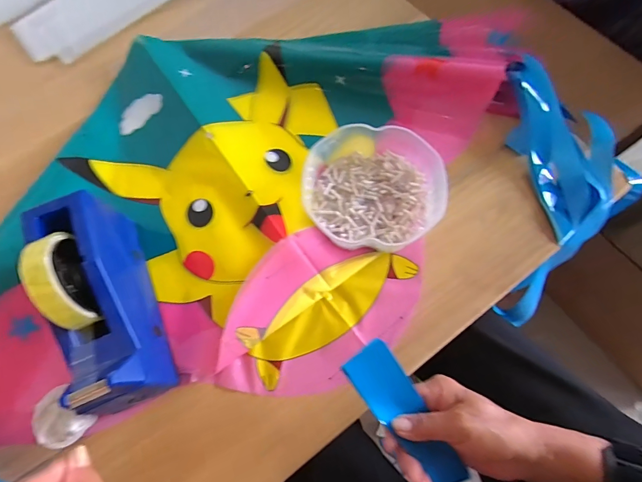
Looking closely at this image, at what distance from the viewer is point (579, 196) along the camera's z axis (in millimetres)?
410

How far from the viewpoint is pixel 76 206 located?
0.341 metres

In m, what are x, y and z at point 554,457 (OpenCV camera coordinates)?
(0.180, 0.168, 0.278)

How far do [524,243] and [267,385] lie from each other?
32.8 cm

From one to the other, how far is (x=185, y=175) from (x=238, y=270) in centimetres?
14.7

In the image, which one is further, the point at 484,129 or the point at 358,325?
the point at 484,129

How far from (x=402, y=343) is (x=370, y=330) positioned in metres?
0.036

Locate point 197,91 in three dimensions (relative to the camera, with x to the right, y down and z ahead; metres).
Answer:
(-0.171, -0.206, 0.497)

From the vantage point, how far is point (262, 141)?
473mm

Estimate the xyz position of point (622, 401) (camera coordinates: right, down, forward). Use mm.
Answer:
(702, 374, 837)

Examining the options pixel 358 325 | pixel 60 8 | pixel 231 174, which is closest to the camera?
pixel 358 325

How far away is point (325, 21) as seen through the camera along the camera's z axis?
569 mm

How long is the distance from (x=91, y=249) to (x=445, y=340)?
35.5 cm

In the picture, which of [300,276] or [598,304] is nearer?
[300,276]

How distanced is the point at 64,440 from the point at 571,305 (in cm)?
98.4

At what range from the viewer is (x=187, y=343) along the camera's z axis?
0.382 metres

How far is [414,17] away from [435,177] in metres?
0.299

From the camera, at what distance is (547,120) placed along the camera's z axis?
436 mm

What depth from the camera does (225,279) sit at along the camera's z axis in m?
0.402

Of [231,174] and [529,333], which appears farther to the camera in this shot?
[529,333]

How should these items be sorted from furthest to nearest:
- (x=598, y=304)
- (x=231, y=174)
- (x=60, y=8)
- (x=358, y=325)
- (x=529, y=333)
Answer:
(x=529, y=333)
(x=598, y=304)
(x=60, y=8)
(x=231, y=174)
(x=358, y=325)

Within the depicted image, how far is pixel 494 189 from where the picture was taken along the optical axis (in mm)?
445

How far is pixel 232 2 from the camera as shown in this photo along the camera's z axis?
0.579 metres
